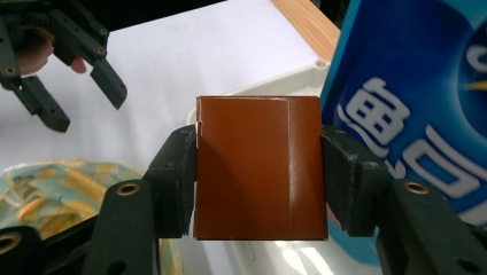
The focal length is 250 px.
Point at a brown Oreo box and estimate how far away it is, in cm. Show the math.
Location: (261, 203)
Edges: (260, 96), (260, 238)
Apparent span = 238 - 96 = 142 px
Real span: about 5.3 cm
Distance = focal length * real span / apparent span = 250 * 5.3 / 142 = 9.3 cm
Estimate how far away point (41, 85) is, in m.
0.176
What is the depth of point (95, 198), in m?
0.221
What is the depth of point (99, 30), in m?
0.222
